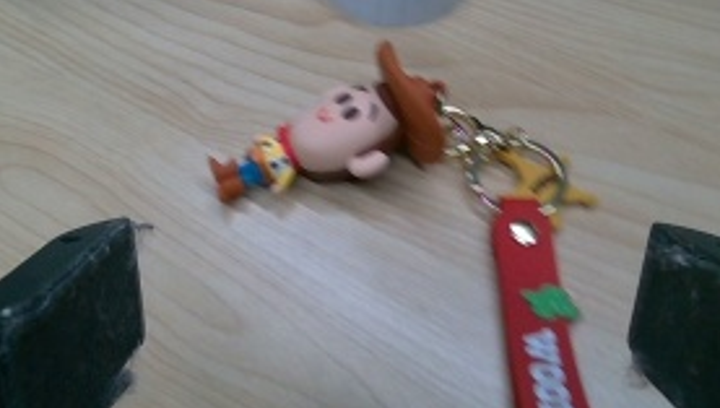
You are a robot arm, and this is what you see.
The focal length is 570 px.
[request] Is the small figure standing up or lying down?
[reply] The figure is lying down on its side.
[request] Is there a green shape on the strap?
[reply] Yes, there is.
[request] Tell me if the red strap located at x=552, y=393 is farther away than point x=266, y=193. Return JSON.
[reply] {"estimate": false}
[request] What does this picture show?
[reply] A cowboy figure keychain with a red strap and gold-coloured metal links lies on a light wooden surface, between two dark gripper fingers.
